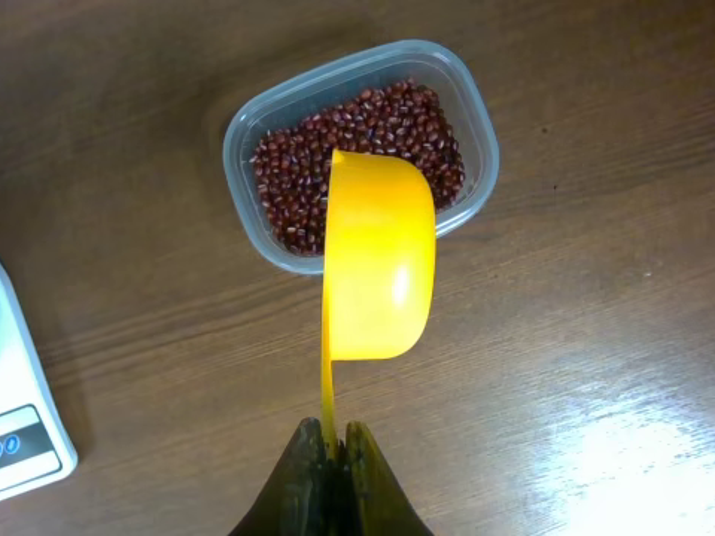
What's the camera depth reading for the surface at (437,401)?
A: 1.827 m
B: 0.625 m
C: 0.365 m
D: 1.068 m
C
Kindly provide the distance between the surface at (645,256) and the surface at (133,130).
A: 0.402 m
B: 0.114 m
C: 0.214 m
A
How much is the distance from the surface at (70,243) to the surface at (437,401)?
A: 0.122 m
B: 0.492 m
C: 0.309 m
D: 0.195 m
C
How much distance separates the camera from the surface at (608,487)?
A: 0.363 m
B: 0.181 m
A
